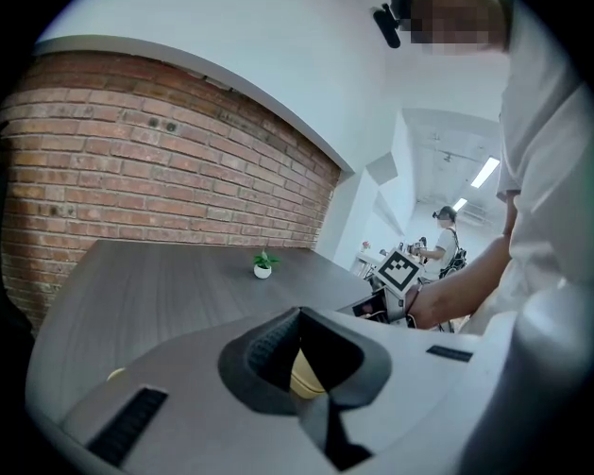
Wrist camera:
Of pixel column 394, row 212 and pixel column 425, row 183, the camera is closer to pixel column 394, row 212.
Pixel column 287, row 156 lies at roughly 71.3 centimetres from the camera.
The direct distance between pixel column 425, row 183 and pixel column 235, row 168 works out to 484.6 centimetres.
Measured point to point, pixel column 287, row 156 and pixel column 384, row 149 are 68.8 centimetres apart.
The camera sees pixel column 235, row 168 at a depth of 56.7 centimetres.
